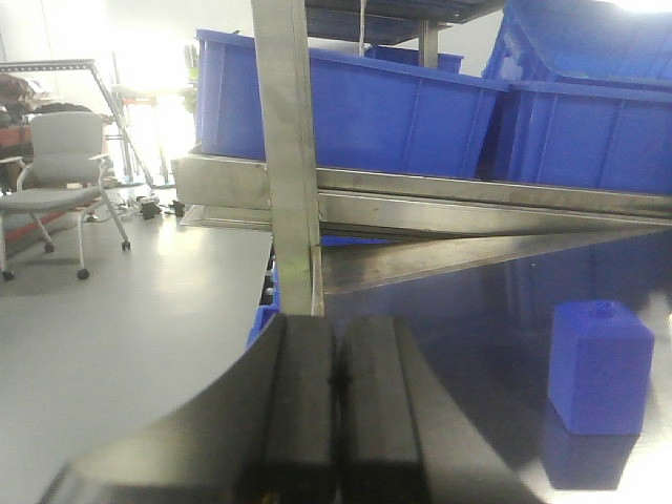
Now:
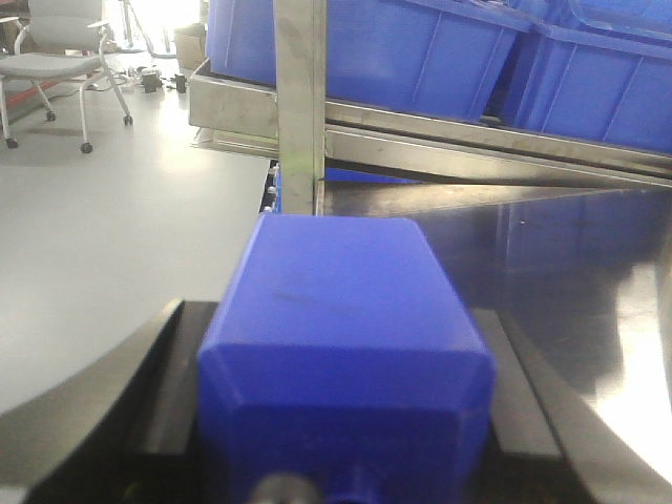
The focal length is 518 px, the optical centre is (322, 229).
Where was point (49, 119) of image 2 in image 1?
[48, 250]
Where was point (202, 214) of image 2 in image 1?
[201, 327]
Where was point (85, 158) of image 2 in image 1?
[81, 283]
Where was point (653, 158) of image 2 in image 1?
[653, 199]
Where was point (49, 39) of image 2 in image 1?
[51, 174]
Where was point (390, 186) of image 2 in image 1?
[389, 245]
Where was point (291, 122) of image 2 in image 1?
[282, 186]
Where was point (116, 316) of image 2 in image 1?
[108, 442]
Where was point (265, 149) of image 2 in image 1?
[258, 223]
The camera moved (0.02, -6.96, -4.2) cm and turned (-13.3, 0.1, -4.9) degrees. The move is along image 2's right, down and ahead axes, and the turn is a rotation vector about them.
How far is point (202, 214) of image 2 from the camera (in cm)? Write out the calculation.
Same point in image 1: (201, 327)
Lens distortion: small
Corrected for the turn = (201, 327) rotated by (13.3, -0.1, 4.9) degrees = (199, 195)
Disparity in y = 195 - 214 = -19 px
Pixels from centre = 195 - 229 = -34 px
Depth = (focal length * move down - pixels from centre * move ahead) / disparity = (518 * (-6.96) - (-34) * (-4.2)) / (-19) = (-3605.28 - 142.8) / (-19) = -3748.08 / (-19) = 197.3 cm
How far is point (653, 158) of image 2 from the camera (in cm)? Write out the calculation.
Same point in image 1: (653, 199)
Lens distortion: small
Corrected for the turn = (653, 199) rotated by (13.3, -0.1, 4.9) degrees = (670, 105)
Disparity in y = 105 - 158 = -53 px
Pixels from centre = 105 - 229 = -124 px
Depth = (focal length * move down - pixels from centre * move ahead) / disparity = (518 * (-6.96) - (-124) * (-4.2)) / (-53) = (-3605.28 - 520.8) / (-53) = -4126.08 / (-53) = 77.9 cm
